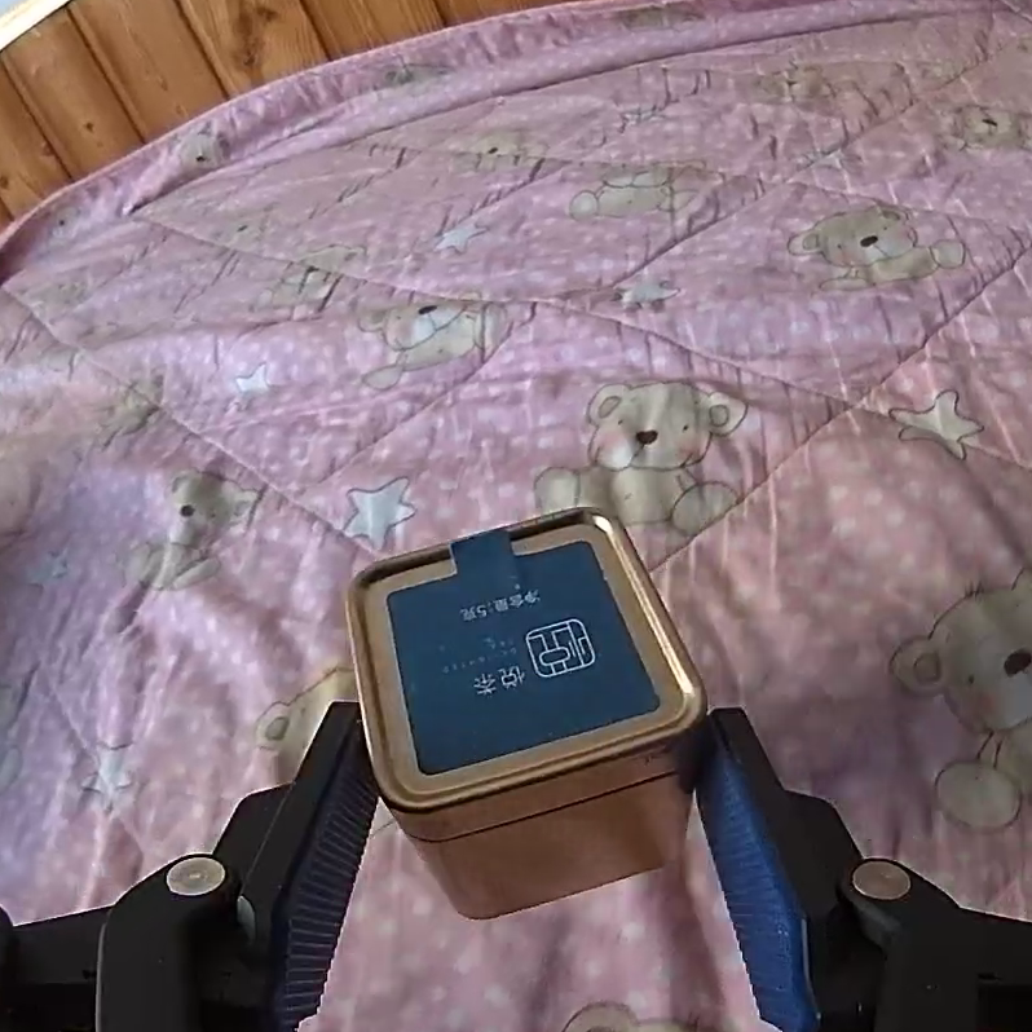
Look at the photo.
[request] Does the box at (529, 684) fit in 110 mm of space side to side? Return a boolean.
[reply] true
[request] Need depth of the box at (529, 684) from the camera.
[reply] Its depth is about 0.111 m.
